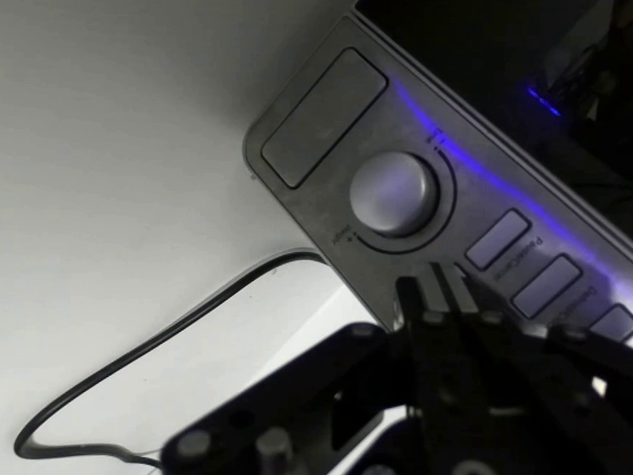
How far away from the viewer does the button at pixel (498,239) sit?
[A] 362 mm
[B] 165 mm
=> B
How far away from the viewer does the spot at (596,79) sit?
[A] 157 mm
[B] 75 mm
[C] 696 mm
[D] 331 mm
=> A
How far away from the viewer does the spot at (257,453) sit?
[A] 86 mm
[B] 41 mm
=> A
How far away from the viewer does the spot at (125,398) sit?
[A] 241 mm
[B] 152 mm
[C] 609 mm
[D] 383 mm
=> D
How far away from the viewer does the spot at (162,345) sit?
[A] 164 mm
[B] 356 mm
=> B
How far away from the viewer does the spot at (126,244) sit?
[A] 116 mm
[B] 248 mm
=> B
